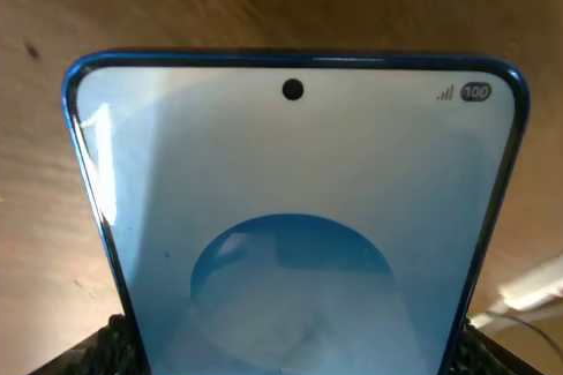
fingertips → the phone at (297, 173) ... 0.049 m
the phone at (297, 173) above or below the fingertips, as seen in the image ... above
